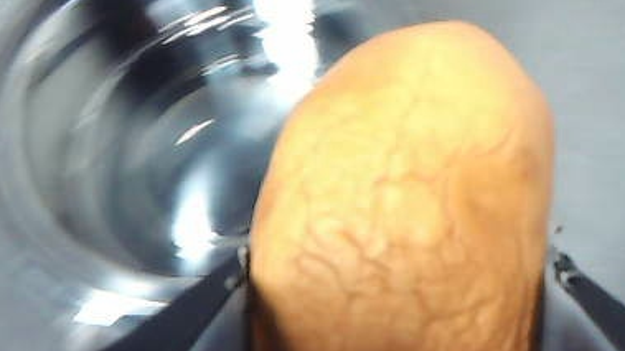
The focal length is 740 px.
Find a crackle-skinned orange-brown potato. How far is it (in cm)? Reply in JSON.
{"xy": [399, 234], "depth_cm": 10.4}
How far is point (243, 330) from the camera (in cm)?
11.5
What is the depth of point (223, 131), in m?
0.507
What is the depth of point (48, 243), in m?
0.374
